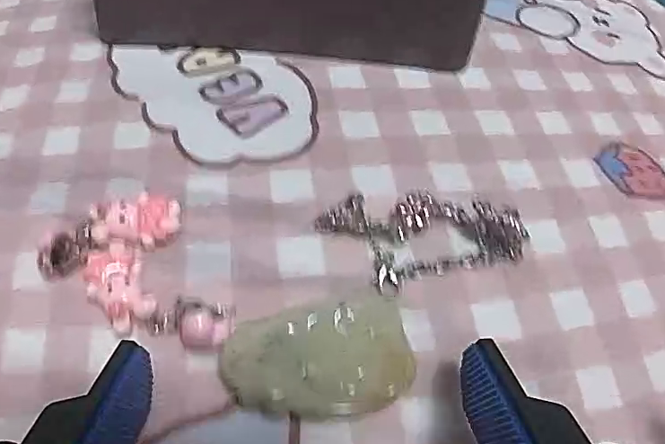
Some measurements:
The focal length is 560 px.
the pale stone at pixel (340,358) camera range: 12 cm
